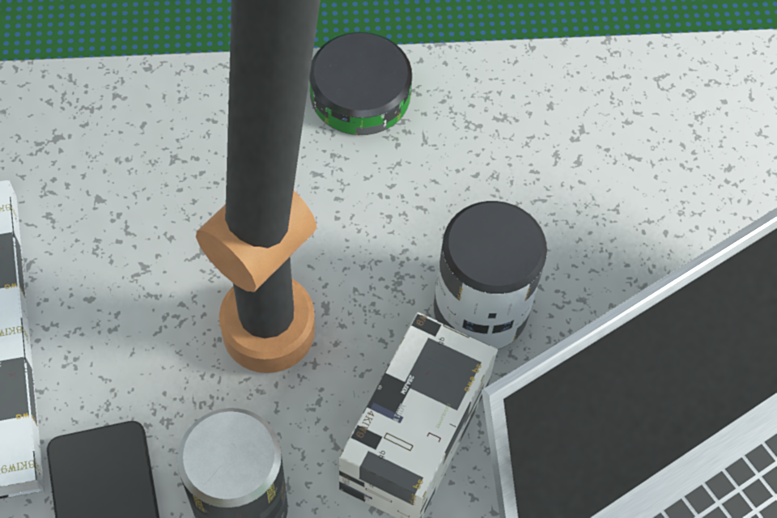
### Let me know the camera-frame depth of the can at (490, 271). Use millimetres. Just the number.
913

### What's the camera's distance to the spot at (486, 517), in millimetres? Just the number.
946

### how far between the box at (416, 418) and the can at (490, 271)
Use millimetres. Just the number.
114

